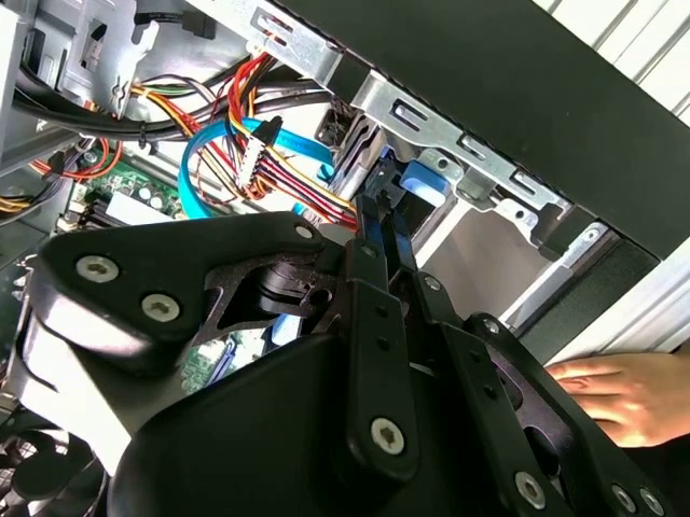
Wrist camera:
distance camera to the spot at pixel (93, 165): 0.301 m
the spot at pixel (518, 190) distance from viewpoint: 0.144 m
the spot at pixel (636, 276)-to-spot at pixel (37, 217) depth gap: 0.179 m
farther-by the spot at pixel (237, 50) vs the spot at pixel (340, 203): 0.114 m
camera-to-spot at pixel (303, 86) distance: 0.215 m
